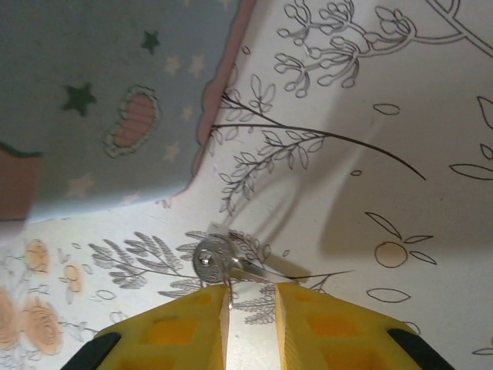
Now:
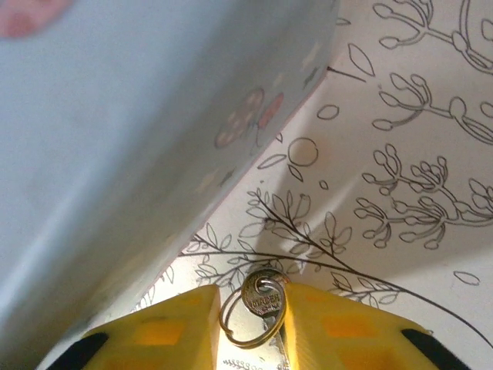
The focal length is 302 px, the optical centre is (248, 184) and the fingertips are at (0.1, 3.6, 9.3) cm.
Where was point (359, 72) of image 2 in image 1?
out of view
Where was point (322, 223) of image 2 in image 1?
[248, 85]
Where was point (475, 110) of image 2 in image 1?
out of view
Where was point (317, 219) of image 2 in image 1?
[244, 83]
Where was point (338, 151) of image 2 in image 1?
[254, 15]
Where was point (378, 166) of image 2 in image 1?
[290, 19]
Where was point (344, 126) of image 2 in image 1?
out of view
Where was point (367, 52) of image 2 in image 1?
out of view
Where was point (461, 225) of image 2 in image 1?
[373, 56]
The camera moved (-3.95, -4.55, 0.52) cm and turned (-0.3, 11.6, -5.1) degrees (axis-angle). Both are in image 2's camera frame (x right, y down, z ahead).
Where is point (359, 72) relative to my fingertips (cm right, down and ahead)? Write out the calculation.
Match in image 1: out of view, so can't triangulate
Estimated depth ≈ 8.7 cm
Right of the camera = (x − centre x) × depth / focal length = (359 − 248) × 8.7 / 302 = 3.2 cm
Down from the camera = (y − centre y) × depth / focal length = (72 − 184) × 8.7 / 302 = -3.2 cm
Offset = (right, down, depth) − fingertips = (3.2, -3.2, 8.7) − (0.1, 3.6, 9.3) = (3.1, -6.8, -0.6) cm
Between the fingers? no
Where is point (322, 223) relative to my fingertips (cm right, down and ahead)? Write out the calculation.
Match in image 1: (248, 85)
Lens distortion: small
Without the rotation = (248, 85) rotated by (0.3, -11.6, 5.1) degrees = (195, 79)
Shift in y = 79 − 223 = -144 px
Pixels from centre = 79 − 184 = -105 px
Depth = (focal length × move down − pixels from centre × move ahead) / shift = (302 × (-4.55) − (-105) × 0.52) / (-144) = (-1374.1 − (-54.6)) / (-144) = -1319.5 / (-144) = 9.2 cm
Right of the camera = (x − centre x) × depth / focal length = (322 − 248) × 9.2 / 302 = 2.3 cm
Down from the camera = (y − centre y) × depth / focal length = (223 − 184) × 9.2 / 302 = 1.2 cm
Offset = (right, down, depth) − fingertips = (2.3, 1.2, 9.2) − (0.1, 3.6, 9.3) = (2.2, -2.4, -0.1) cm
Between the fingers? no
